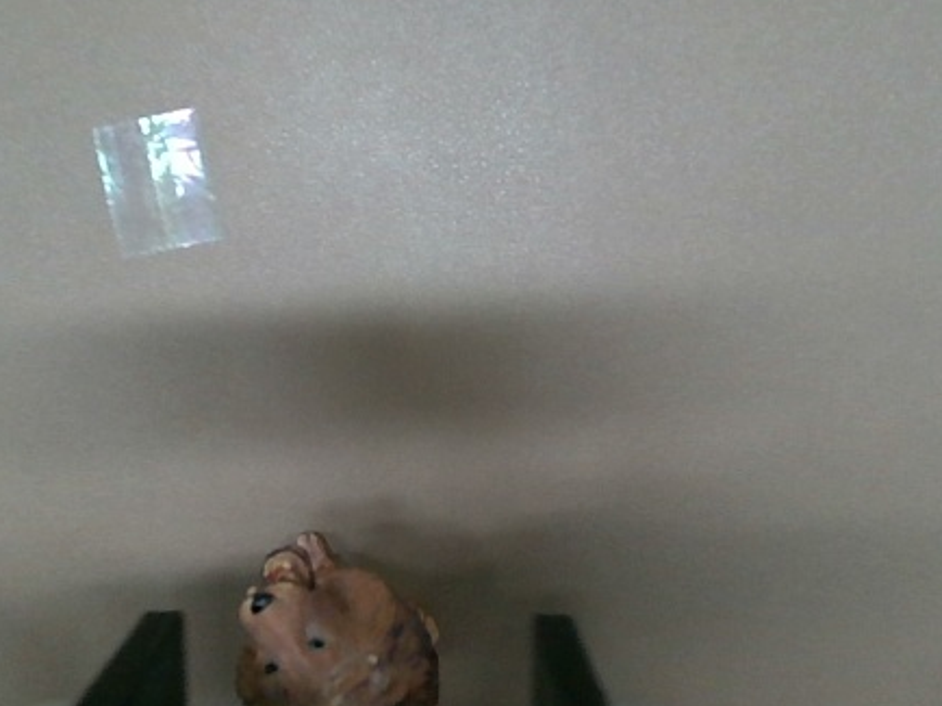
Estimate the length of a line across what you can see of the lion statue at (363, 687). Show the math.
Physical span ≈ 3.4 cm
Edges: (237, 687), (439, 687)
Span in pixels = 439 - 237 = 202 px
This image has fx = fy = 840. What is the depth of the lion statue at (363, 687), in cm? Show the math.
Depth = focal length × physical span / span in pixels = 840 × 3.4 / 202 = 14.1 cm
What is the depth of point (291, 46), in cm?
18.3
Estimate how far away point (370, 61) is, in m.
0.183
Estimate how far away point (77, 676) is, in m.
0.198
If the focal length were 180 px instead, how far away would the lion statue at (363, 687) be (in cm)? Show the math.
Depth = focal length × physical span / span in pixels = 180 × 3.4 / 202 = 3.0 cm
